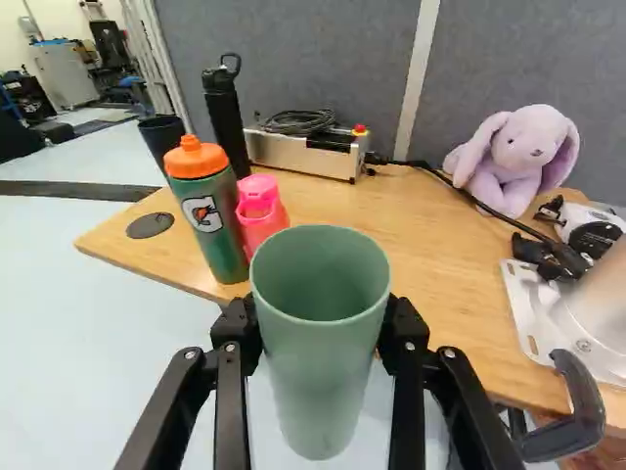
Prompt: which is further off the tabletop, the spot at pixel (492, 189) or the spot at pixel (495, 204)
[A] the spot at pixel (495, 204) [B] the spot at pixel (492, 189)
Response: B

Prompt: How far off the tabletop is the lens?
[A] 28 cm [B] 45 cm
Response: A

